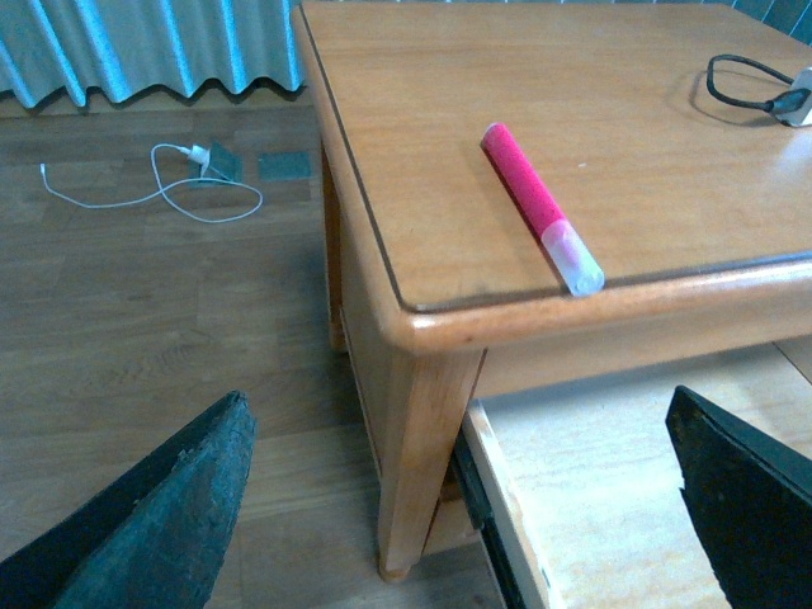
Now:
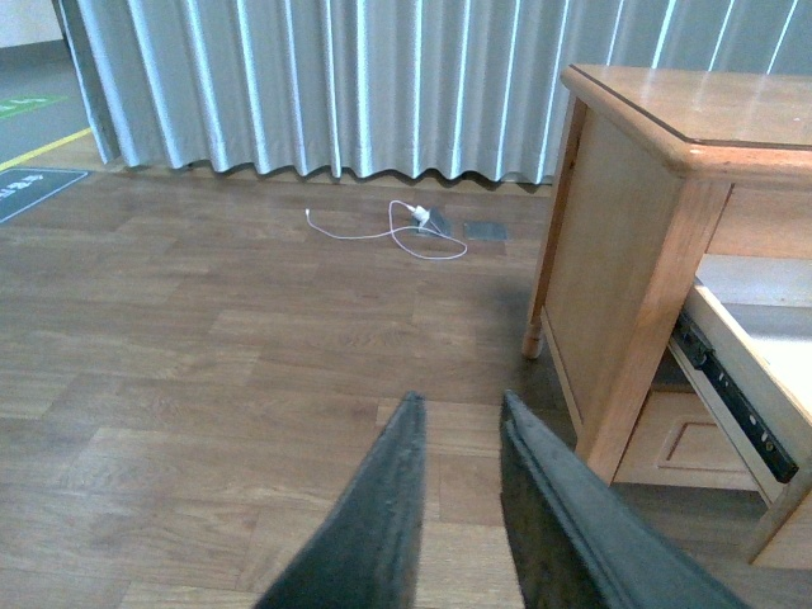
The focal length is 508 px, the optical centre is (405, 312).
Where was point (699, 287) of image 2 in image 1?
[475, 415]
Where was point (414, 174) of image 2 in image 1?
[187, 91]
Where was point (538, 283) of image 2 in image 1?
[329, 280]
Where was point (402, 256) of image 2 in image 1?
[181, 224]
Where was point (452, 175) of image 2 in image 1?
[237, 89]
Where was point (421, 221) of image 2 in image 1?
[202, 165]
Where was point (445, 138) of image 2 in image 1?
[218, 42]
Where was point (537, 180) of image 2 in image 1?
hidden
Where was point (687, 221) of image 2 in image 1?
[433, 383]
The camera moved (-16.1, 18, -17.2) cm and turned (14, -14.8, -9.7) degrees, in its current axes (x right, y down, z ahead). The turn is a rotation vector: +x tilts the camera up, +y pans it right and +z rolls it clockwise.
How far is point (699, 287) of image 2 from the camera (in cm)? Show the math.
In image 1: (475, 415)
Lens distortion: small
Without the rotation = (475, 415) rotated by (-14, 14.8, 9.7) degrees = (597, 592)
Disparity in y = 592 - 287 = 305 px
Pixels from centre = 592 - 312 = 280 px
Depth = (focal length · move down - pixels from centre · move ahead) / disparity = (508 · 18 - 280 · (-17.2)) / 305 = (9144 - (-4816)) / 305 = 13960 / 305 = 45.8 cm
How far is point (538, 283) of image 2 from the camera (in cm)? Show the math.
In image 1: (329, 280)
Lens distortion: small
Without the rotation = (329, 280) rotated by (-14, 14.8, 9.7) degrees = (457, 404)
Disparity in y = 404 - 283 = 121 px
Pixels from centre = 404 - 312 = 92 px
Depth = (focal length · move down - pixels from centre · move ahead) / disparity = (508 · 18 - 92 · (-17.2)) / 121 = (9144 - (-1582.4)) / 121 = 10726.4 / 121 = 88.6 cm
